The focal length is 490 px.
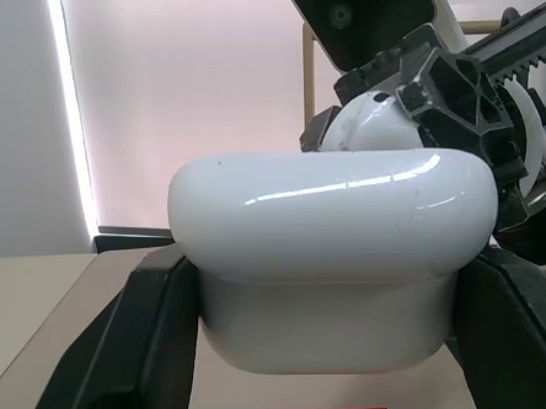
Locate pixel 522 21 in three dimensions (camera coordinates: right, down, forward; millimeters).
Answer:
(74, -55, 146)

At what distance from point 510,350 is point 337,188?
35 mm

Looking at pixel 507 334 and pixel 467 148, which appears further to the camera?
pixel 467 148

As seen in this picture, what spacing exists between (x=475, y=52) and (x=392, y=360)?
0.106 metres

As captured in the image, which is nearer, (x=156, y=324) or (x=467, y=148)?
(x=156, y=324)

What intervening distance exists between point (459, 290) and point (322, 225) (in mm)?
34

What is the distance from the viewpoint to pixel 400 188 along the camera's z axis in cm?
7.5

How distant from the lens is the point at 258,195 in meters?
0.076

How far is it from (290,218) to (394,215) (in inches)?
0.62

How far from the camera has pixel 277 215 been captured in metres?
0.075

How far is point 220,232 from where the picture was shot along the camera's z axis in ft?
0.247

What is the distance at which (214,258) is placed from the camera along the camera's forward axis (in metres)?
0.077

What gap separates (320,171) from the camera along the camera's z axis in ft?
0.256

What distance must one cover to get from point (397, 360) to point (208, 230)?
0.046 metres

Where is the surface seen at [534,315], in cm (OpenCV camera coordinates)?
(3.7, 1.6, 6.7)

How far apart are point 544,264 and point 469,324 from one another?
0.707 feet

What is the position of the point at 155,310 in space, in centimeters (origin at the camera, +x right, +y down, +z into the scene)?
(-1.8, 1.6, 7.3)

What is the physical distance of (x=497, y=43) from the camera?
0.480 ft

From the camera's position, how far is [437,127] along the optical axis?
9.8cm

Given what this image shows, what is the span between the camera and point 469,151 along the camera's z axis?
103mm

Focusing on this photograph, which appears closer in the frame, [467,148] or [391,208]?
[391,208]
